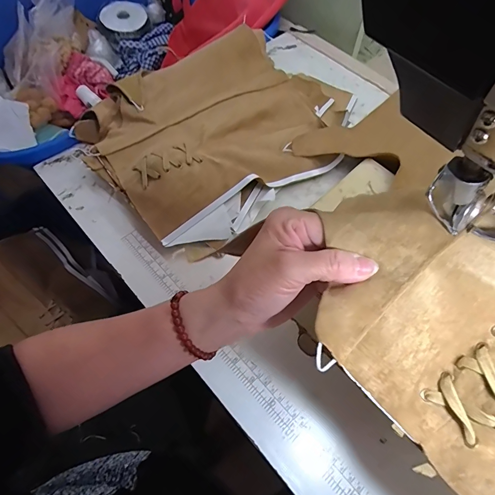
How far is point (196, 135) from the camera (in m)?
0.471
